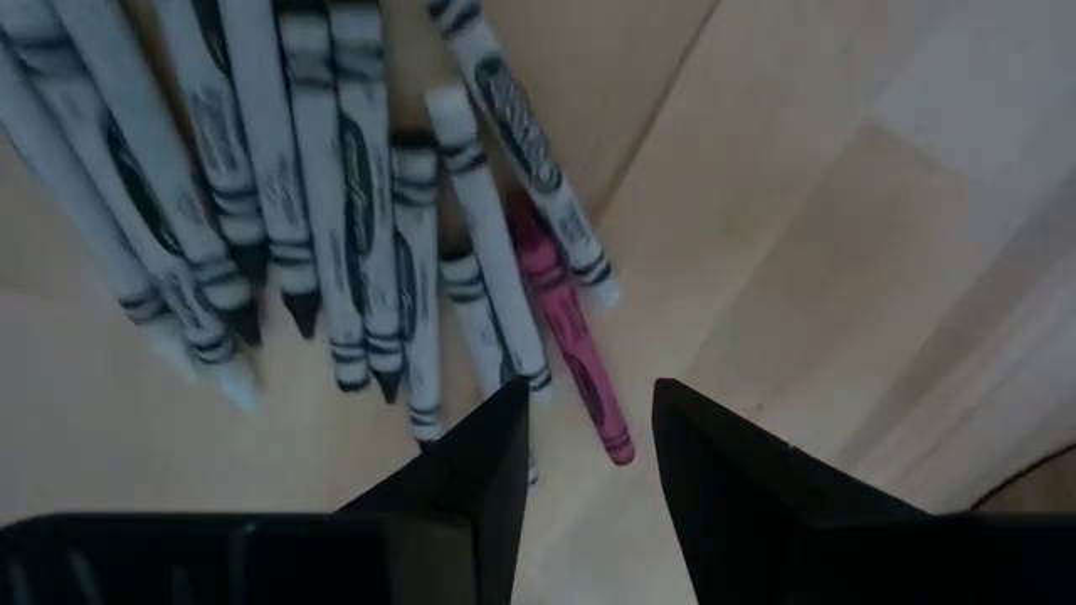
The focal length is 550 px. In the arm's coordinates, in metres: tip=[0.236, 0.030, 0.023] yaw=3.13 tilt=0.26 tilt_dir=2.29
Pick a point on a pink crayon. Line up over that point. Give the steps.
Pink crayon: pixel (550, 286)
Going straight down, the gripper lands at: (564, 317)
Error right in the image ≈ -0.004 m
Error up in the image ≈ 0.009 m
Image right, in the arm's axes = (cos(yaw), sin(yaw)) = (cos(3.13), sin(3.13)) = (-1.000, 0.012)
Image up, in the arm's axes = (-sin(yaw), cos(yaw)) = (-0.012, -1.000)
Move = error right × image right + error up × image up = -0.004 × (-1.000, 0.012) + 0.009 × (-0.012, -1.000) = (0.004, -0.009) m
New position = tip + move = (0.236, 0.030) + (0.004, -0.009) = (0.240, 0.021) m
Distance to move = √(0.004² + (-0.009)²) = 0.010 m
Lined up before moving (within 0.02 m)? 0.010 < 0.02, so yes
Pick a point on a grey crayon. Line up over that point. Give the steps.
Grey crayon: pixel (483, 42)
Going straight down, the gripper lands at: (564, 317)
Error right in the image ≈ -0.017 m
Error up in the image ≈ 0.062 m
Image right, in the arm's axes = (cos(yaw), sin(yaw)) = (cos(3.13), sin(3.13)) = (-1.000, 0.012)
Image up, in the arm's axes = (-sin(yaw), cos(yaw)) = (-0.012, -1.000)
Move = error right × image right + error up × image up = -0.017 × (-1.000, 0.012) + 0.062 × (-0.012, -1.000) = (0.016, -0.062) m
New position = tip + move = (0.236, 0.030) + (0.016, -0.062) = (0.252, -0.032) m
Distance to move = √(0.016² + (-0.062)²) = 0.064 m
Lined up before moving (within 0.02 m)? 0.064 ≥ 0.02, so no
